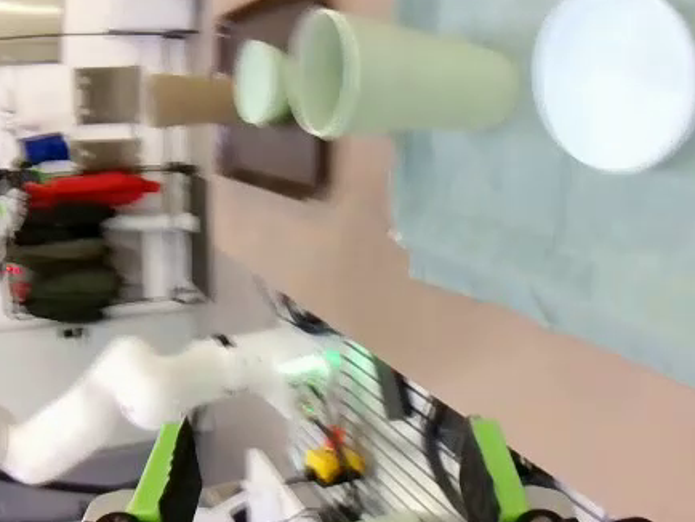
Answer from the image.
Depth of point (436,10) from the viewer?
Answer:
0.497 m.
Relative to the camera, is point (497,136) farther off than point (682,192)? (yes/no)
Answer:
Yes.
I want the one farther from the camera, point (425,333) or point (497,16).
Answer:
Point (425,333).
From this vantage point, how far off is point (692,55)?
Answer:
0.260 m.
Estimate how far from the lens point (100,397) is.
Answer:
0.879 m.
